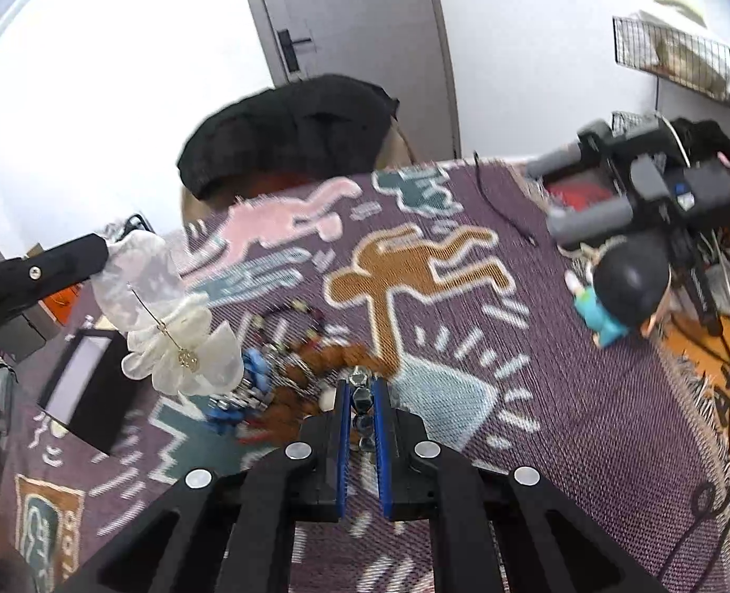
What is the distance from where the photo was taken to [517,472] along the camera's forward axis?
0.215 feet

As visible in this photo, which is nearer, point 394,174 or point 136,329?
point 136,329

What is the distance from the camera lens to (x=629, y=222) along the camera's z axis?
22.0cm

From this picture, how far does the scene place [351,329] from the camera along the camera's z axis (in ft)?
0.919

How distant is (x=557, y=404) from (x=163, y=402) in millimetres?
340

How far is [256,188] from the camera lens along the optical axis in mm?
644

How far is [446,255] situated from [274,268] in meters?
0.195

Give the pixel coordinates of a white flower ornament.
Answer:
[184, 353]

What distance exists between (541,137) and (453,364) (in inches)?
40.85

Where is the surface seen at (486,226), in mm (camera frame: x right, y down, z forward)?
(139, -81, 347)

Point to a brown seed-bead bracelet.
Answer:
(320, 365)

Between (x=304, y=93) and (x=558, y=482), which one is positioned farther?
(x=304, y=93)

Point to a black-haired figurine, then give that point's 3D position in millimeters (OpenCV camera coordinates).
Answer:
(620,290), at (174, -5, 170)

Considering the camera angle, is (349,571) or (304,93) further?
(304,93)

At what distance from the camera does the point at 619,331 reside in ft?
0.616

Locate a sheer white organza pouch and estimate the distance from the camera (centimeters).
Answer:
(147, 280), 13.2 centimeters

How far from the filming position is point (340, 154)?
594 millimetres

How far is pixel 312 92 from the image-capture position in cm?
59.6

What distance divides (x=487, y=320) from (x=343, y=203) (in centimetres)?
26.8

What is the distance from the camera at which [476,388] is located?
21.6 cm

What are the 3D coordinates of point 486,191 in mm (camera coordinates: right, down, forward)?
(164, -142, 397)

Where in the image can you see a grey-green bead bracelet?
(360, 399)
